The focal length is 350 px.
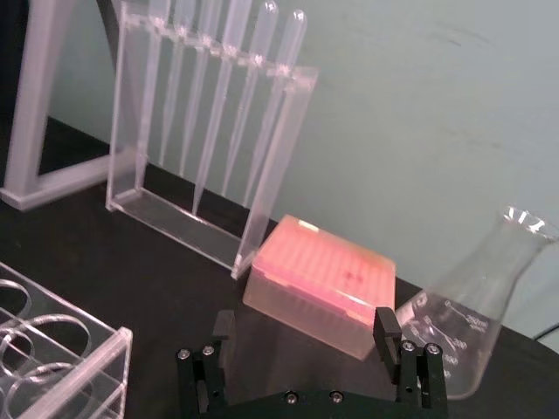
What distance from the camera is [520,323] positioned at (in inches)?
26.49

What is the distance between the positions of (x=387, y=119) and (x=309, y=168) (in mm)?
172

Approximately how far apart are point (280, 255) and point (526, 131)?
1.669 feet

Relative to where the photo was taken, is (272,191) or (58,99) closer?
(272,191)

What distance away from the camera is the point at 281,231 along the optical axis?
30.8 cm

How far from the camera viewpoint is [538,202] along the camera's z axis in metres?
0.59

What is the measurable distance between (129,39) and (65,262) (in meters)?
0.18

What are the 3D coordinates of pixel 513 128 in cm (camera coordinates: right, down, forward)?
(38.1, -13.3, 55.4)

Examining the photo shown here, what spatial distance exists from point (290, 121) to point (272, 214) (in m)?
0.50

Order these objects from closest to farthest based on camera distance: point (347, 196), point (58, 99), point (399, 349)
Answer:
point (399, 349) < point (347, 196) < point (58, 99)

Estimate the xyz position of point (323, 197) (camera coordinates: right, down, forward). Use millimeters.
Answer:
(91, -25, 700)

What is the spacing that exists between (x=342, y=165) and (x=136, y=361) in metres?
0.52

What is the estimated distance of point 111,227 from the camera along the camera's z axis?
0.32m

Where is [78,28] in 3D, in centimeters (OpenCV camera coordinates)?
(-42.6, -38.7, 72.4)

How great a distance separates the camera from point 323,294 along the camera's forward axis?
0.26 meters

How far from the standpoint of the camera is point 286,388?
9.46 inches

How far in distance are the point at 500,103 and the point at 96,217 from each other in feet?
1.97

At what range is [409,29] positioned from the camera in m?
0.54

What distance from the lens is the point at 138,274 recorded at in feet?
0.94

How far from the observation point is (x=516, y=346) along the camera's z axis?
0.36 m

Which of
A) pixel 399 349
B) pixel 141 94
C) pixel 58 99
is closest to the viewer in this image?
pixel 399 349

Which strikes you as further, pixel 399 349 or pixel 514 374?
pixel 514 374

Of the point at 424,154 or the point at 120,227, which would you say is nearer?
the point at 120,227
